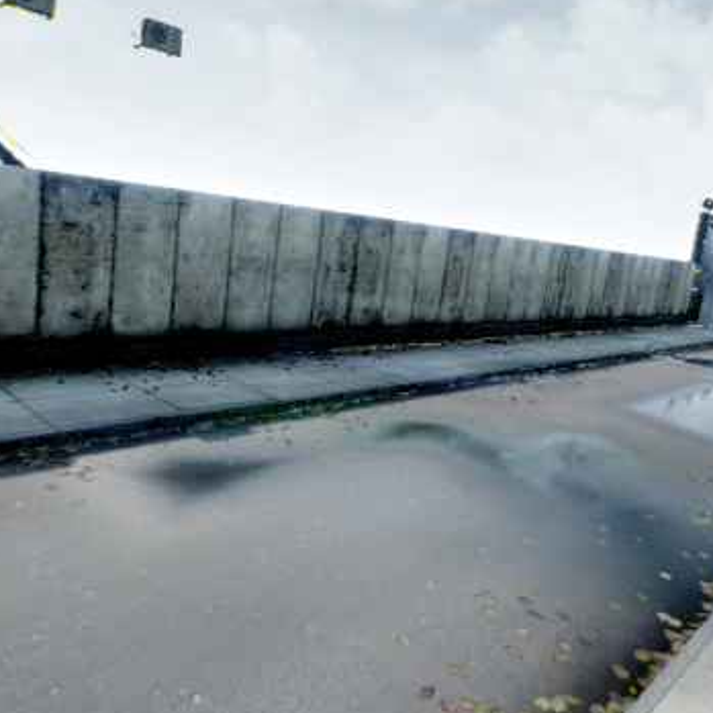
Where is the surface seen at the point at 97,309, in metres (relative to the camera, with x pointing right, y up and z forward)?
(-4.67, 0.88, 12.34)

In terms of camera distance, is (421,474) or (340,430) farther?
(340,430)

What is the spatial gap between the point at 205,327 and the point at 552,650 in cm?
996

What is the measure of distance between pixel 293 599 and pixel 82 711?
203cm

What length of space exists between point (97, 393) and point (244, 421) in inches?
94.9

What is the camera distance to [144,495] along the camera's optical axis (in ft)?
26.8

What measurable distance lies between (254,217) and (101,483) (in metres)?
7.39

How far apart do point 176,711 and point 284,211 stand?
11.3m

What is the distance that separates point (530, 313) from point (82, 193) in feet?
52.0

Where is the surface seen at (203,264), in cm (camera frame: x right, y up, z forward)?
(-306, 190, 1357)

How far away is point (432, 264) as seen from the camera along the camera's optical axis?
60.9 ft

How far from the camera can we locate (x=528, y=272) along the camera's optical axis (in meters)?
22.2

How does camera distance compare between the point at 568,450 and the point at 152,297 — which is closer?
the point at 568,450

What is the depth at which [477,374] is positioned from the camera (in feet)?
52.9

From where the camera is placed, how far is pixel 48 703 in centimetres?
488

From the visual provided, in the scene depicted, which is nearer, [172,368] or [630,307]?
[172,368]

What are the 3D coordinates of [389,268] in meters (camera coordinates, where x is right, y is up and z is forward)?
(0.94, 2.37, 17.38)

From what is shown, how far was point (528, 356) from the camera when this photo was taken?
63.2ft

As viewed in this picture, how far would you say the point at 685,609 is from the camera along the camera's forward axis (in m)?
6.88

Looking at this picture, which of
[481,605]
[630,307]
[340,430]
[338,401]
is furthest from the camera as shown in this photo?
[630,307]

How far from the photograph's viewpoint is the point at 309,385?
13161 millimetres

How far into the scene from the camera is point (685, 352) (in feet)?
84.5

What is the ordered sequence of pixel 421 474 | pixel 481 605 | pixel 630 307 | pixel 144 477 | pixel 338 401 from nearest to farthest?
pixel 481 605, pixel 144 477, pixel 421 474, pixel 338 401, pixel 630 307
